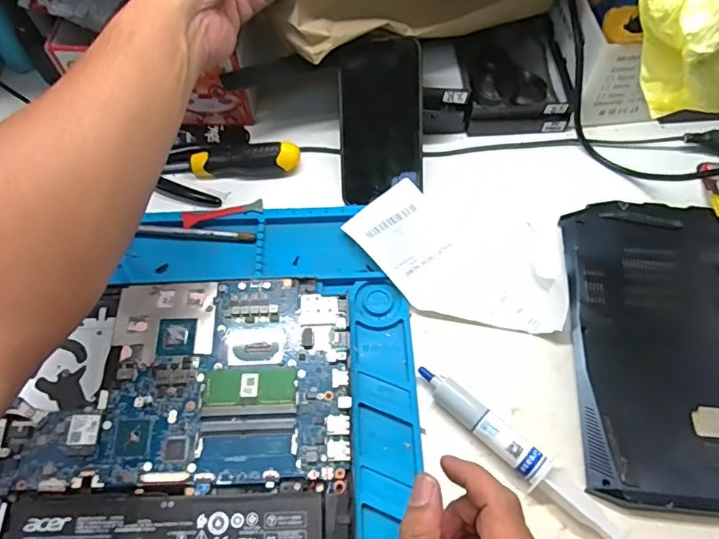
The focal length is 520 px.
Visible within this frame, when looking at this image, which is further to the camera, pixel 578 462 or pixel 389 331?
pixel 389 331

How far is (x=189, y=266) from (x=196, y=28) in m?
0.195

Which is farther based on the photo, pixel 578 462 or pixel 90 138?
pixel 578 462

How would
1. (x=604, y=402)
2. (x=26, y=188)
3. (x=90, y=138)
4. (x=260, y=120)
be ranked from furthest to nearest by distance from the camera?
(x=260, y=120) → (x=604, y=402) → (x=90, y=138) → (x=26, y=188)

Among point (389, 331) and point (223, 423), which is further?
point (389, 331)

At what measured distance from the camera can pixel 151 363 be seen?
0.398 metres

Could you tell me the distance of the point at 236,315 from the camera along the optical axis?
41.4 centimetres

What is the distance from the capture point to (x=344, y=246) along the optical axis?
1.530 ft

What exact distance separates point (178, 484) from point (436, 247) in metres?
0.278

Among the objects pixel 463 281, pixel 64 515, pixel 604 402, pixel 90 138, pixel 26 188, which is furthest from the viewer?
pixel 463 281

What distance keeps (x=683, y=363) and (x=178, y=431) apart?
1.254ft

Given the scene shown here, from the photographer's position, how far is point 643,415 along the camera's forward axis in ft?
1.244

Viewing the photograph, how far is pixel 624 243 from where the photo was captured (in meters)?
0.455

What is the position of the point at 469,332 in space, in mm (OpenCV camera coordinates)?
(90, 52, 432)

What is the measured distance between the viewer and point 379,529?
35.5 cm

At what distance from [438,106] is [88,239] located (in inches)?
13.19

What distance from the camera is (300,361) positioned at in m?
0.396

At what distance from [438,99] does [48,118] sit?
0.334 metres

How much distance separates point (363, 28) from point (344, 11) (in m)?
0.020

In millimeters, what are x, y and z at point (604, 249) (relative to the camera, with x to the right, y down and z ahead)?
(208, -16, 451)

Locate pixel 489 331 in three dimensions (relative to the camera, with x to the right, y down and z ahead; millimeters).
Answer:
(107, 52, 432)

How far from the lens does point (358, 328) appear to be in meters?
0.426

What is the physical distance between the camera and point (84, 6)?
0.492 meters
